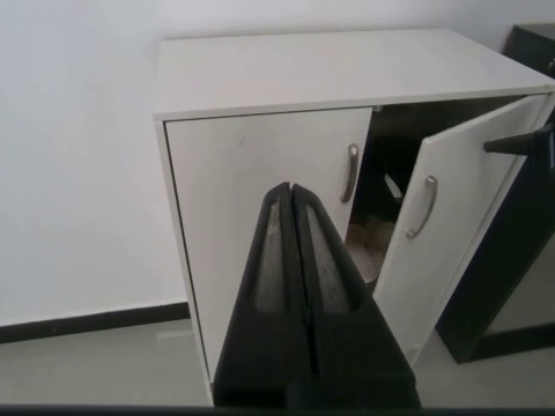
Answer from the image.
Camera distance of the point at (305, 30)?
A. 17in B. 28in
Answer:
B
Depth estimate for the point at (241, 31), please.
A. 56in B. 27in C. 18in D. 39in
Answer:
B
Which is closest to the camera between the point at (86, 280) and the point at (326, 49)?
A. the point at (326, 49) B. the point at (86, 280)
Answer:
A
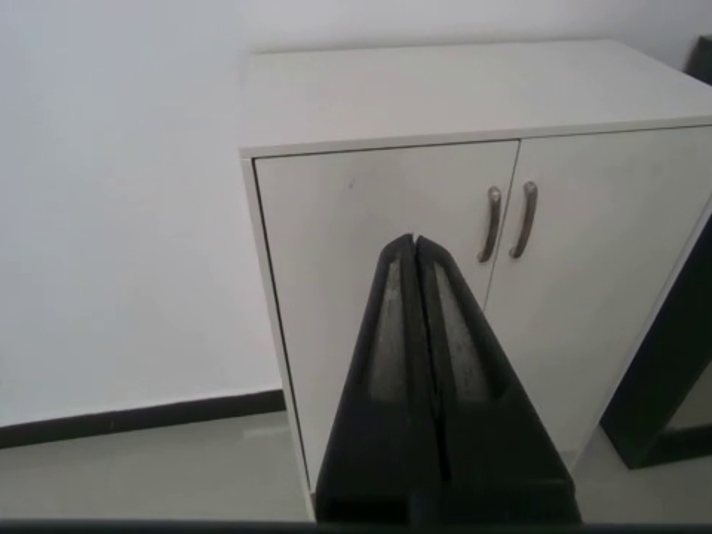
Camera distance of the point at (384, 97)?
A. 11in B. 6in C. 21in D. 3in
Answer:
C
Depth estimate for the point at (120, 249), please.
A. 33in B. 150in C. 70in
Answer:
A
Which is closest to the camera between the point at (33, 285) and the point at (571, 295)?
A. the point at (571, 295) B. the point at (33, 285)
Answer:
A
